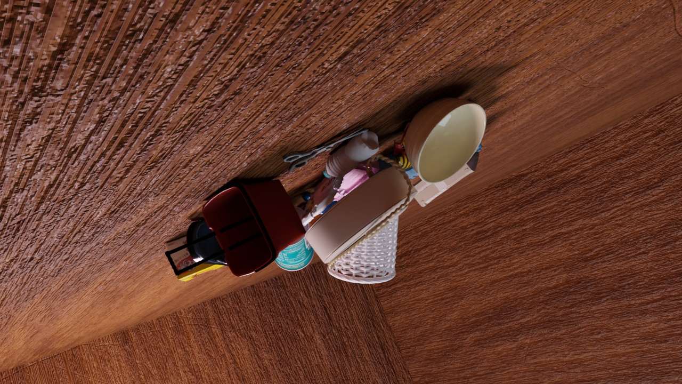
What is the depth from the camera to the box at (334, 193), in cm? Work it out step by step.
Opposite edges: (300, 215), (363, 163)
Real span across the view ~ 16.6 cm
Span in the image = sqrt((363 - 300)**2 + (215 - 163)**2) = 82 px
Focal length ~ 490 px
Depth = focal length * real span / span in the image = 490 * 16.6 / 82 = 99.2 cm
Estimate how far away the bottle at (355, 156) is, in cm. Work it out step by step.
Opposite edges: (324, 173), (377, 135)
Real span across the view ~ 11.1 cm
Span in the image = sqrt((377 - 324)**2 + (173 - 135)**2) = 65 px
Depth = focal length * real span / span in the image = 490 * 11.1 / 65 = 83.7 cm
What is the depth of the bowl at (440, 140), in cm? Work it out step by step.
Opposite edges: (443, 98), (442, 180)
Real span across the view ~ 13.7 cm
Span in the image = sqrt((443 - 442)**2 + (180 - 98)**2) = 82 px
Depth = focal length * real span / span in the image = 490 * 13.7 / 82 = 81.9 cm
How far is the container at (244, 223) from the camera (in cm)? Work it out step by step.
Opposite edges: (172, 268), (291, 200)
Real span across the view ~ 22.8 cm
Span in the image = sqrt((291 - 172)**2 + (268 - 200)**2) = 137 px
Depth = focal length * real span / span in the image = 490 * 22.8 / 137 = 81.5 cm
